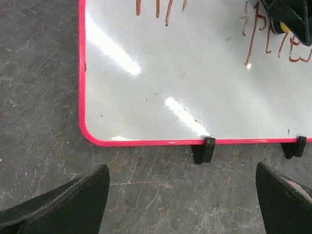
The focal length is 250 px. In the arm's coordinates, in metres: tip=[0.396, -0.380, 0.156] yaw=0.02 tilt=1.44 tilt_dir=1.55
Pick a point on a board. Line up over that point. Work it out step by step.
Board: at (213, 85)
Where the gripper would land: (141, 224)
Offset right in the image ≈ 0.061 m
Offset up in the image ≈ 0.144 m
Image right, in the arm's axes = (cos(yaw), sin(yaw)) = (cos(0.02), sin(0.02)) = (1.000, 0.020)
Image up, in the arm's axes = (-sin(yaw), cos(yaw)) = (-0.020, 1.000)
Move = offset right * image right + offset up * image up = 0.061 * (1.000, 0.020) + 0.144 * (-0.020, 1.000) = (0.058, 0.145) m
New position = tip + move = (0.396, -0.380) + (0.058, 0.145) = (0.454, -0.235) m
Length of the move = sqrt(0.058^2 + 0.145^2) = 0.156 m
Lined up already (within 0.02 m)? 0.156 >= 0.02, so no
